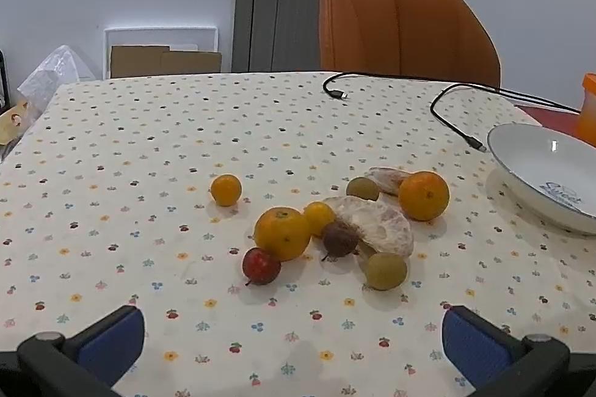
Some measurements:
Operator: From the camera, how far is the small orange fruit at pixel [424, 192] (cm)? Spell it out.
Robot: thirty-six centimetres
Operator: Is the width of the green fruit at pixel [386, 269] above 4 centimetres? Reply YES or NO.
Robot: NO
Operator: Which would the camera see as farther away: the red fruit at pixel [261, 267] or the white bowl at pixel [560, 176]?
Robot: the white bowl
